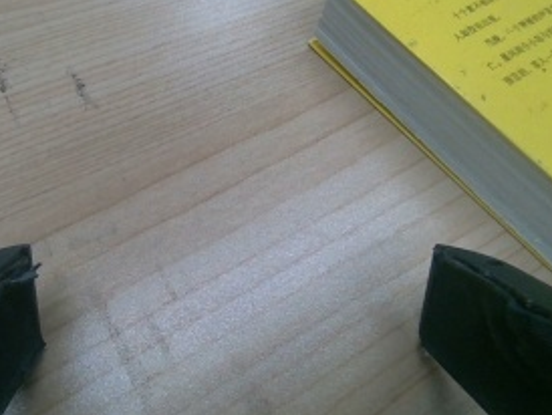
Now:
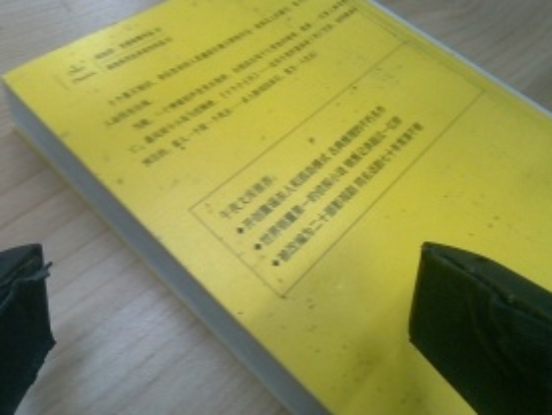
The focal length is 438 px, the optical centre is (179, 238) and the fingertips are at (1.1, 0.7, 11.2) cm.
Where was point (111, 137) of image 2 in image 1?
[464, 51]
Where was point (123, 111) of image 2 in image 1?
[471, 25]
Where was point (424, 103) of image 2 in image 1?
out of view
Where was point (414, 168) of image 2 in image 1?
out of view
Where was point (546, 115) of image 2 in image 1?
out of view
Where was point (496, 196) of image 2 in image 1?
out of view
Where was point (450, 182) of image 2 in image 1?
out of view
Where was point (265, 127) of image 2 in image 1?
out of view
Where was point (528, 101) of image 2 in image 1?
out of view
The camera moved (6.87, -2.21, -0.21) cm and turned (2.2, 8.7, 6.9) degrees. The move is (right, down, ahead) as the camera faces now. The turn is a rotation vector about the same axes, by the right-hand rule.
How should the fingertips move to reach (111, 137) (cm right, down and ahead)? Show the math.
Match in image 1: (464, 51)
Lens distortion: small
Corrected for the turn = (464, 51) rotated by (-2.2, -8.7, -6.9) degrees = (353, 58)
Shift in x = 353 - 111 = 242 px
Pixels from centre = 353 - 179 = 174 px
Depth = (focal length * move right - pixels from centre * move ahead) / shift = (438 * 6.87 - 174 * (-0.21)) / 242 = (3009.06 - (-36.54)) / 242 = 3045.6 / 242 = 12.6 cm
Right of the camera = (x - centre x) * depth / focal length = (111 - 179) * 12.6 / 438 = -2.0 cm
Down from the camera = (y - centre y) * depth / focal length = (137 - 238) * 12.6 / 438 = -2.9 cm
Offset = (right, down, depth) - fingertips = (-2.0, -2.9, 12.6) - (1.1, 0.7, 11.2) = (-3.1, -3.6, 1.4) cm
Is that point where the fingertips would close? no
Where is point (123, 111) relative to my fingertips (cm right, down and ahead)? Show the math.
Match in image 1: (471, 25)
Lens distortion: small
Corrected for the turn = (471, 25) rotated by (-2.2, -8.7, -6.9) degrees = (356, 34)
Shift in x = 356 - 123 = 233 px
Pixels from centre = 356 - 179 = 177 px
Depth = (focal length * move right - pixels from centre * move ahead) / shift = (438 * 6.87 - 177 * (-0.21)) / 233 = (3009.06 - (-37.17)) / 233 = 3046.23 / 233 = 13.1 cm
Right of the camera = (x - centre x) * depth / focal length = (123 - 179) * 13.1 / 438 = -1.7 cm
Down from the camera = (y - centre y) * depth / focal length = (111 - 238) * 13.1 / 438 = -3.8 cm
Offset = (right, down, depth) - fingertips = (-1.7, -3.8, 13.1) - (1.1, 0.7, 11.2) = (-2.8, -4.5, 1.9) cm
Is that point where the fingertips would close? no
